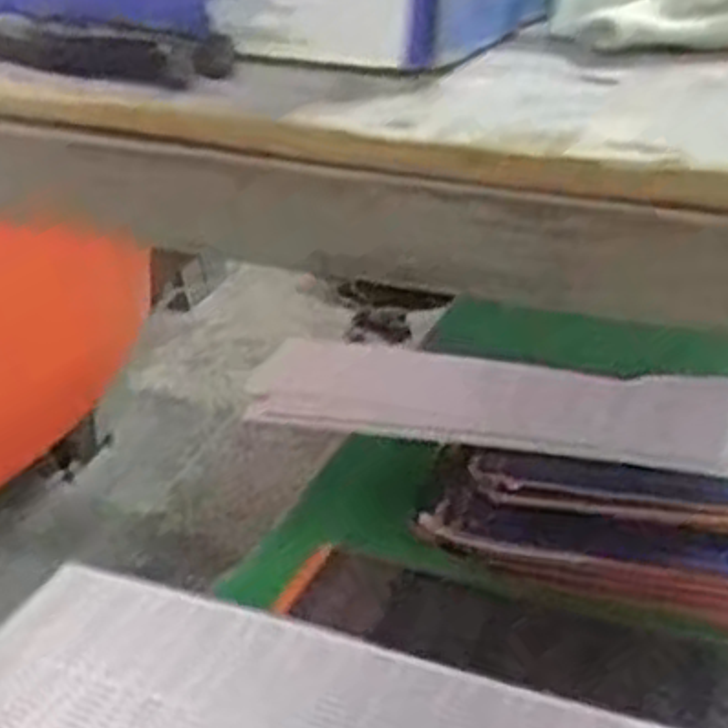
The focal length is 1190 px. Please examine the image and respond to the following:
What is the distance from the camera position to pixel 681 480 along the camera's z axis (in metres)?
1.297

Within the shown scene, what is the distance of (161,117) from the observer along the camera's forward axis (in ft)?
1.423

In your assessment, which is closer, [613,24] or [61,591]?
[613,24]

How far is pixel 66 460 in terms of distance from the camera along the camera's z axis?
285.6 cm

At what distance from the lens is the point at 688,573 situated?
122.2 cm

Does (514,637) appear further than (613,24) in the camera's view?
Yes

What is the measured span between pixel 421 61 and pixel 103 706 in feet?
2.308

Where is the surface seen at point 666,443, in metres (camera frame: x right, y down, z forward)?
(0.317, 0.087, 1.302)

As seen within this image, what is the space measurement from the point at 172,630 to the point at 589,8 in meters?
0.716

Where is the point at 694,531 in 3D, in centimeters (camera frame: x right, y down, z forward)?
(33.5, 17.3, 124.7)

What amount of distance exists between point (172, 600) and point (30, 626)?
0.440 feet

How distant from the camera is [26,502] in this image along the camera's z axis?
2.762 m

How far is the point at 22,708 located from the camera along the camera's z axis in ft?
3.176

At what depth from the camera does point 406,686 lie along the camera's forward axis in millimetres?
1000

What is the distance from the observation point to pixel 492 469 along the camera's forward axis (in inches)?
50.35

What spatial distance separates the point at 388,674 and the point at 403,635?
0.154 meters

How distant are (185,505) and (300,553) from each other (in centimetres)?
155.7

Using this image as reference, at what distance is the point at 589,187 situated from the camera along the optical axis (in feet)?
1.288

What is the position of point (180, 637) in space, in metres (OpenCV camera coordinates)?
(-0.168, 0.250, 1.064)
